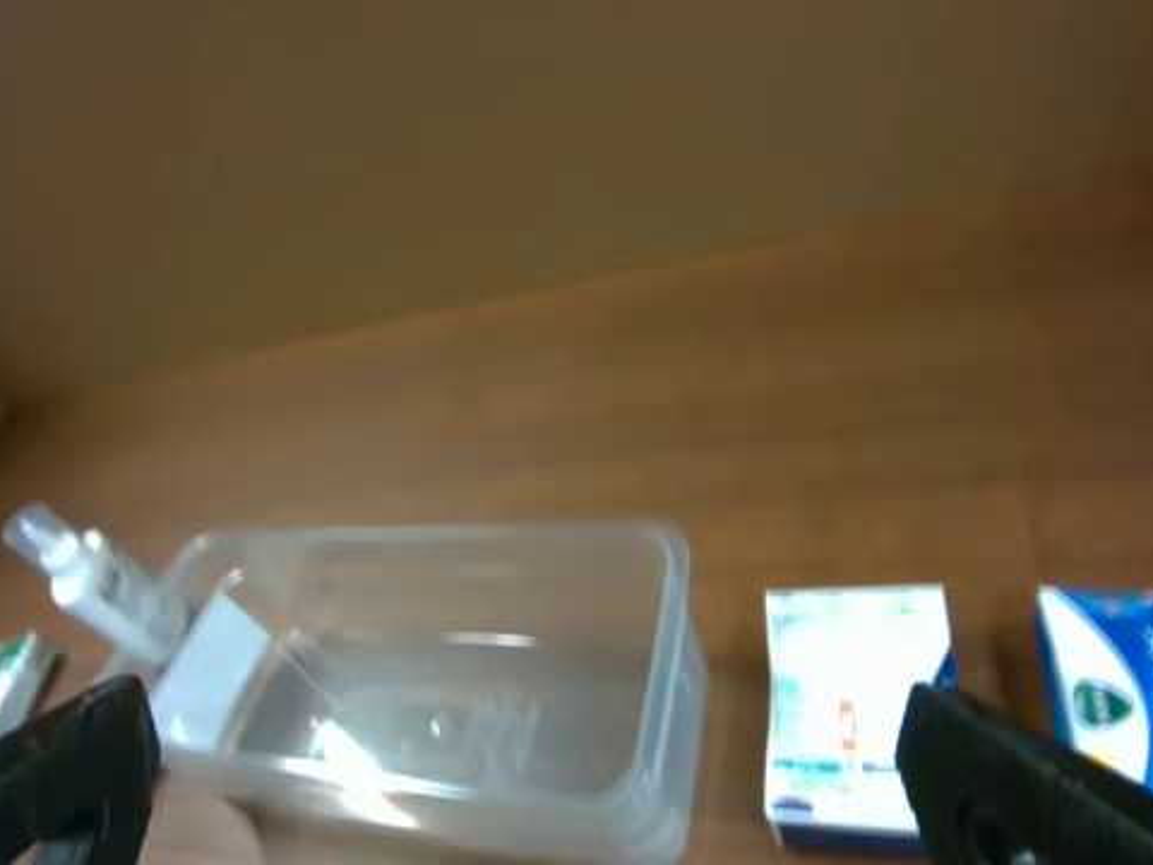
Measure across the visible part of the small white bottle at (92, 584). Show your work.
True size: about 4.9 cm
Edge pixels: (71, 612), (120, 550)
Apparent size = sqrt((120 - 71)^2 + (612 - 550)^2) = 79 px
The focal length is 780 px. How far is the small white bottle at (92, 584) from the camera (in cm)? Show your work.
Depth = focal length * true size / apparent size = 780 * 4.9 / 79 = 48.4 cm
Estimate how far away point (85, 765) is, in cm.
7.8
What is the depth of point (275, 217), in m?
0.724
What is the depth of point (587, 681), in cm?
43.0
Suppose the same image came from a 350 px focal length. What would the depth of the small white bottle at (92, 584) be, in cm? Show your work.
Depth = focal length * true size / apparent size = 350 * 4.9 / 79 = 21.7 cm
